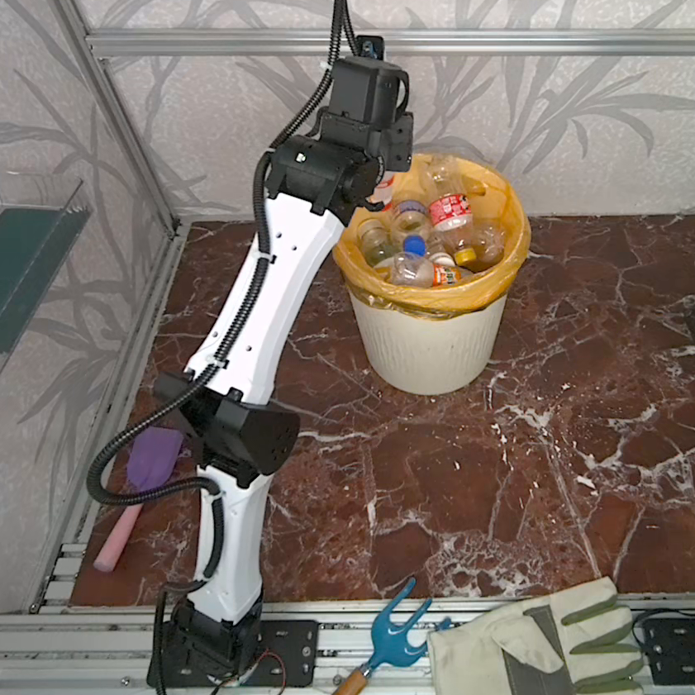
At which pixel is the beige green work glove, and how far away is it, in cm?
(572, 654), 74.1 cm
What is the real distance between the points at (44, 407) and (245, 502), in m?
0.501
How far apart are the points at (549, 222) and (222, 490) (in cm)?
84.3
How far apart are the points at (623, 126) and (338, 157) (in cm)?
73.9
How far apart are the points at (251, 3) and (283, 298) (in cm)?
61.6
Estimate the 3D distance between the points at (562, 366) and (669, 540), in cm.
29.9
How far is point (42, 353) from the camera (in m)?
0.893
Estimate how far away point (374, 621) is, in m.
0.769
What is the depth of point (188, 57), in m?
0.996
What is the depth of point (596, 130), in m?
1.125
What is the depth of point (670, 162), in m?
1.172
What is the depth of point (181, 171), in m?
1.172
